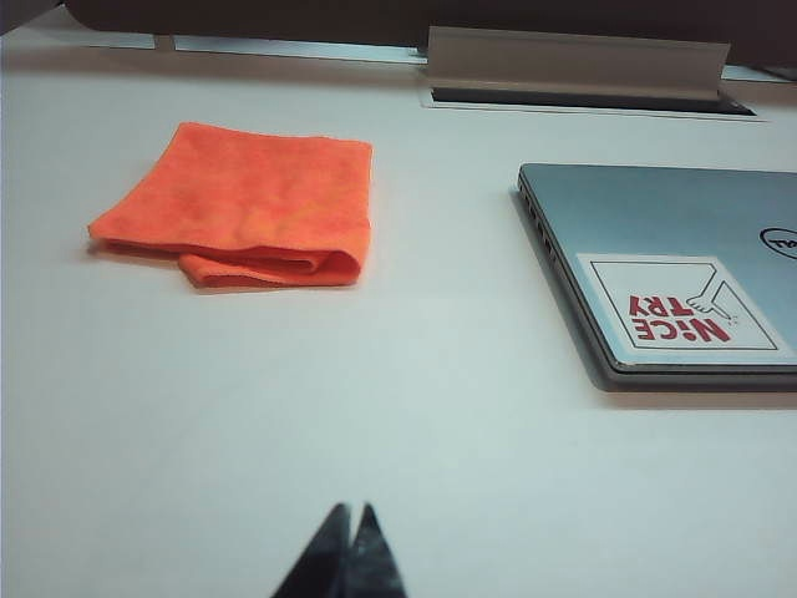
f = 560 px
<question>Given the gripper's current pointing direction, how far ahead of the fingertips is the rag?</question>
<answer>Approx. 282 mm.</answer>
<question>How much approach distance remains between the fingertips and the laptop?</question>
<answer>Approx. 240 mm.</answer>
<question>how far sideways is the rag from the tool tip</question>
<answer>Left: 97 mm.</answer>
